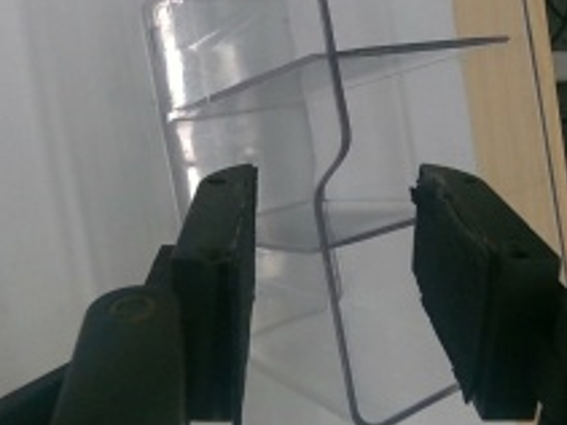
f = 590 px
Is it the spot at (219, 216) or the spot at (122, 240) that's closer to the camera?

The spot at (219, 216).

Calculate the distance from the spot at (315, 297) to the spot at (210, 219). No need to be exact.

~6 centimeters.

Work out how far the spot at (210, 219) is from the camera's viewpoint. No need to be exact.

~9 centimeters.

I want to know how far the spot at (36, 318) is from the camera. No need to be exact.

~18 centimeters.

Could you tell me how far apart the spot at (219, 216) and the spot at (36, 318) really are? No need to be exact.

~11 centimeters.

Estimate how far from the lens the spot at (315, 297) is. No need to be exact.

~14 centimeters.

Can you tell me which is farther away, the spot at (216, 203) or the spot at (291, 84)?

The spot at (291, 84).

